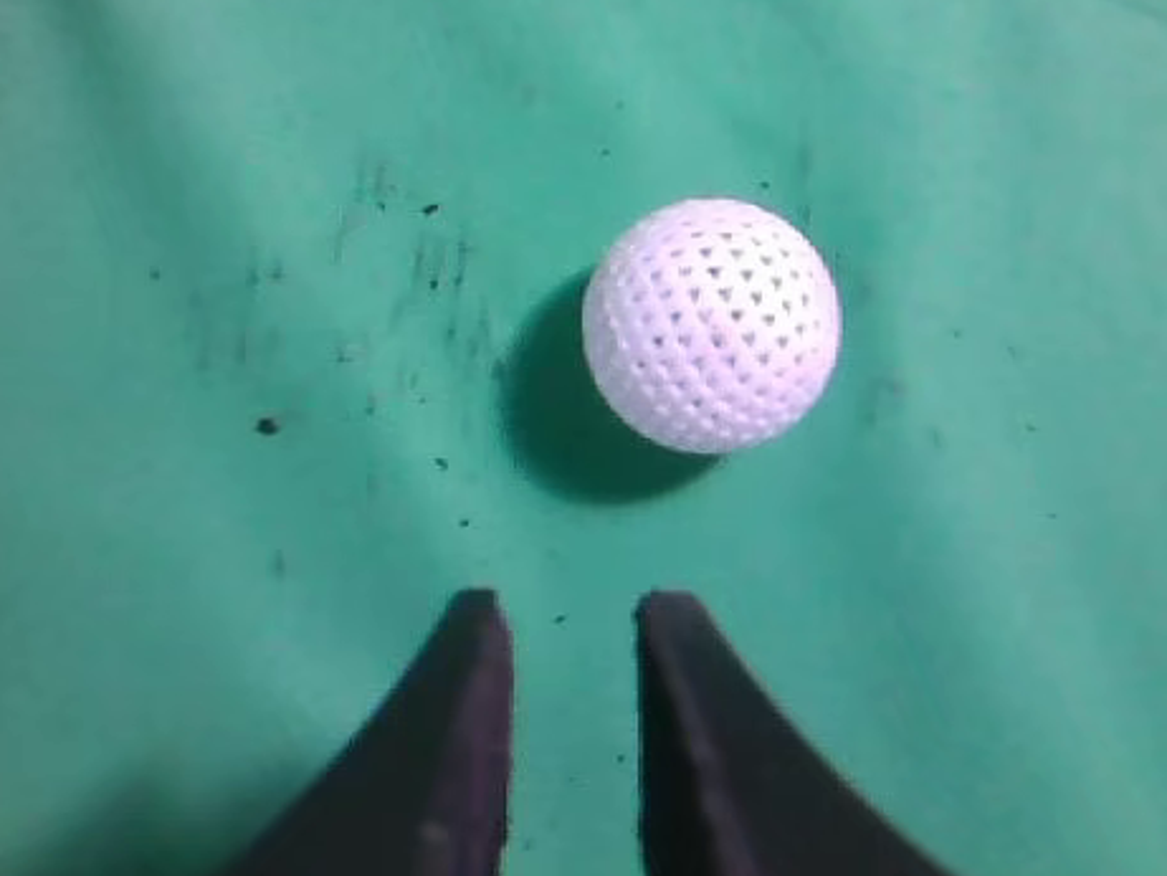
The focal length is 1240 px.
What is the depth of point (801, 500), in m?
0.218
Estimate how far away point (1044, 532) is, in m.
0.217
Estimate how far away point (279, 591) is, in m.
0.219
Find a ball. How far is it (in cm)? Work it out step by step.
Position in the image: (712, 327)
Opposite edges: (583, 326), (841, 326)
Span in the image = 841 - 583 = 258 px
Physical span ~ 4.0 cm
Distance = focal length * physical span / span in the image = 1240 * 4.0 / 258 = 19.2 cm
